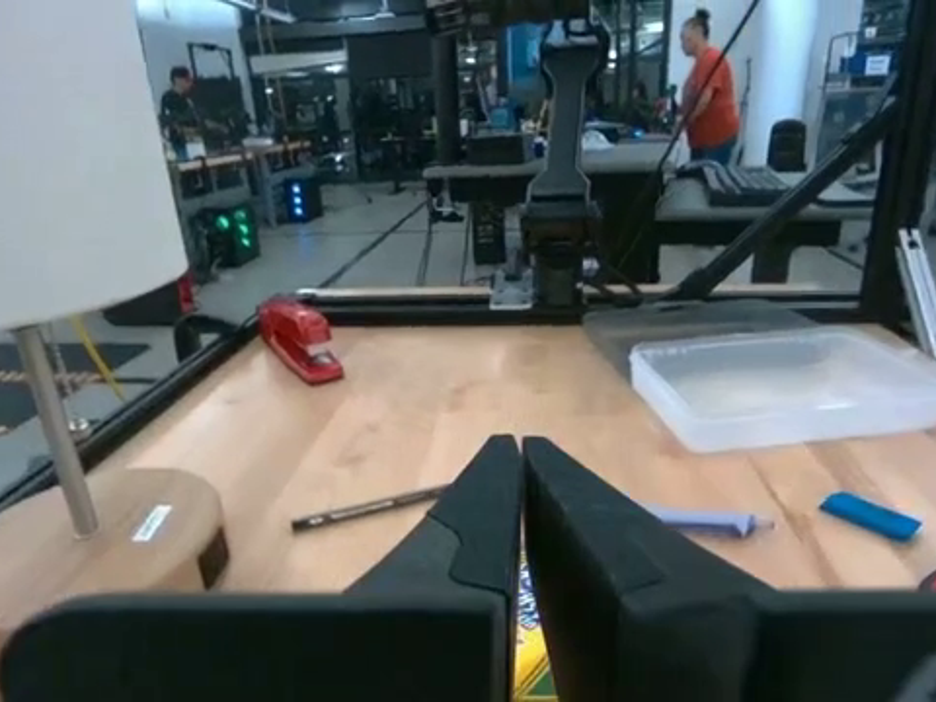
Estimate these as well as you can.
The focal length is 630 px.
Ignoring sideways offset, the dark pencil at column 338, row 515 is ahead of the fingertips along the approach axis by 0.25 metres.
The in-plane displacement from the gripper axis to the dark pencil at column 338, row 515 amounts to 0.09 metres left and 0.18 metres down.
